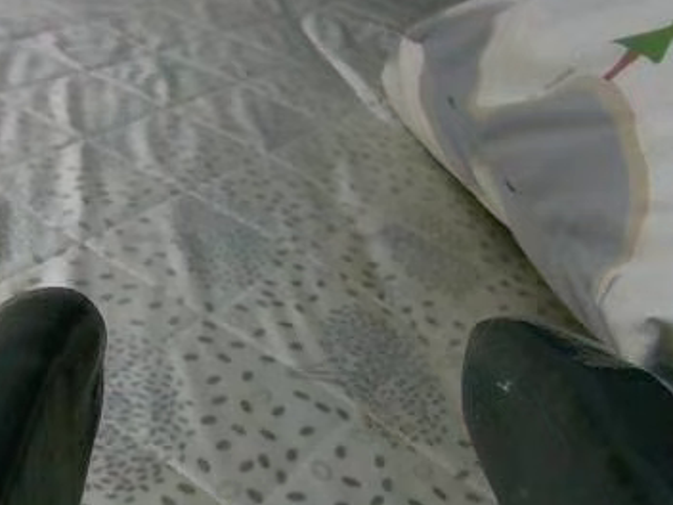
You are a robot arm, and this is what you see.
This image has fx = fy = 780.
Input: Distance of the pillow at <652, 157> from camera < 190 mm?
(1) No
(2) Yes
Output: 1
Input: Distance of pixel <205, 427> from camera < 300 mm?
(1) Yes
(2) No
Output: 2
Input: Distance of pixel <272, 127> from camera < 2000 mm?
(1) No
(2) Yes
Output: 2
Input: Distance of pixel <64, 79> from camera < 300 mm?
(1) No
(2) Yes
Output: 1
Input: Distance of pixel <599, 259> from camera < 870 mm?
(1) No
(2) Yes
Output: 2
